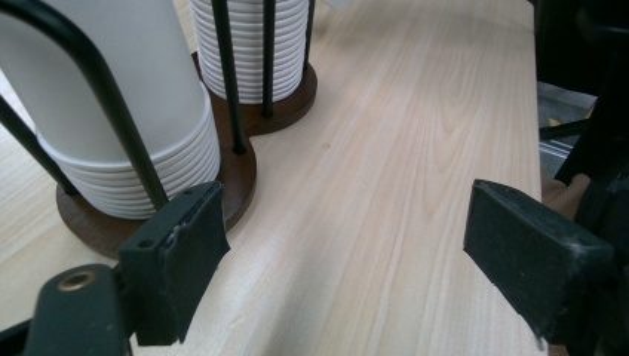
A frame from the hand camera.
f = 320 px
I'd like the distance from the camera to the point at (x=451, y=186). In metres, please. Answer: It's about 0.217 metres away.
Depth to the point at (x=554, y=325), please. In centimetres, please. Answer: About 6.4 centimetres from the camera.
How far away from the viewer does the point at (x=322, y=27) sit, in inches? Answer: The depth is 13.0 inches.
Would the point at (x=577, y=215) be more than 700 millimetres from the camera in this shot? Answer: No
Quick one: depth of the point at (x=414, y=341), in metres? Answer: About 0.152 metres.
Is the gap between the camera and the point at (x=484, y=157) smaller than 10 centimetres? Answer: No
